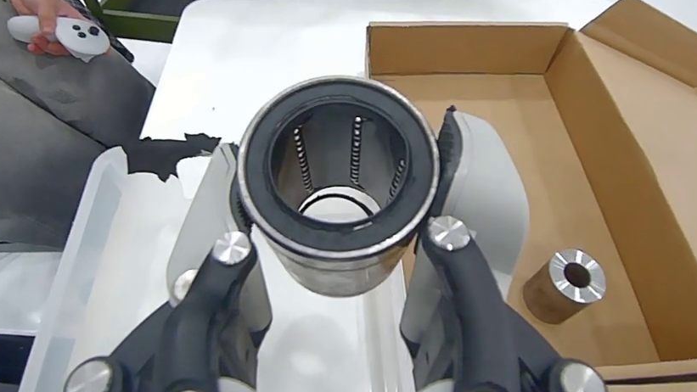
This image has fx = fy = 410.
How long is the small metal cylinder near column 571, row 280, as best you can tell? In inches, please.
2.4 inches
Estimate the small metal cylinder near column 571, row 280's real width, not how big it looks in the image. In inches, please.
1.4 inches
